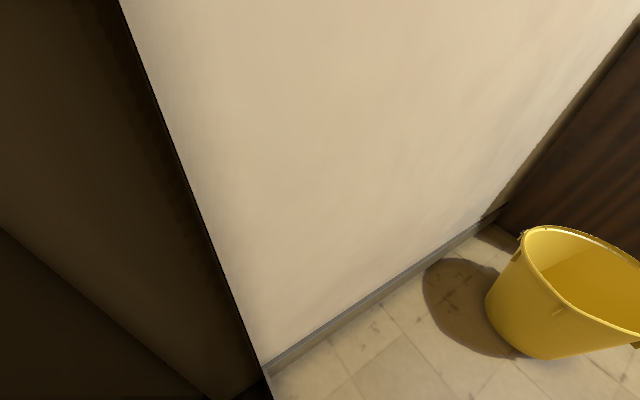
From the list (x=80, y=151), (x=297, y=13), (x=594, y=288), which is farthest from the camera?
(x=594, y=288)

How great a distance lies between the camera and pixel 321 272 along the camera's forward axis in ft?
1.361

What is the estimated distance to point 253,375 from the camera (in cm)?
52.8

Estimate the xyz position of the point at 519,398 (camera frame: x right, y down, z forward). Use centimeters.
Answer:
(47.4, 47.2, 56.9)

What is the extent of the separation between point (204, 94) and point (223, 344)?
0.370m

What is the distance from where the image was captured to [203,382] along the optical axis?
41.0 centimetres

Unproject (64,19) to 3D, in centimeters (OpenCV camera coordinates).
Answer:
(-11.7, -8.3, 11.0)

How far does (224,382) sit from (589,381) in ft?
2.888

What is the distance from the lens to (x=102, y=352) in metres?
0.190

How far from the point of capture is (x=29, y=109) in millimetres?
120

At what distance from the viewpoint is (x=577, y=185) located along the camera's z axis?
0.757 m

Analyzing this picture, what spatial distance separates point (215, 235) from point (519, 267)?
2.300 feet

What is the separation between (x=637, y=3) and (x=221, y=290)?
965 mm

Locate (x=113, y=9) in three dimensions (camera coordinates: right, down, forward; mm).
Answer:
(-100, -93, 116)

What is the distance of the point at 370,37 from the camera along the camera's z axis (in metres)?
0.202

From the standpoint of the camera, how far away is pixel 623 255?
58.6 centimetres

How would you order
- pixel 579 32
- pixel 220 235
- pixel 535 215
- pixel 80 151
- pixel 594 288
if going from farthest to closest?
pixel 535 215, pixel 594 288, pixel 579 32, pixel 220 235, pixel 80 151

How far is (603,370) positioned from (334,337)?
703 millimetres

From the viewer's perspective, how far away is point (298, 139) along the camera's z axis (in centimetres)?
22.3

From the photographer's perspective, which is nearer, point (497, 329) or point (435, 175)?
point (435, 175)

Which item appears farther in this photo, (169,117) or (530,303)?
(530,303)

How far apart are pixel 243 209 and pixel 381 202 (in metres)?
0.231

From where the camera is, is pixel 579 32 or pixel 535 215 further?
pixel 535 215
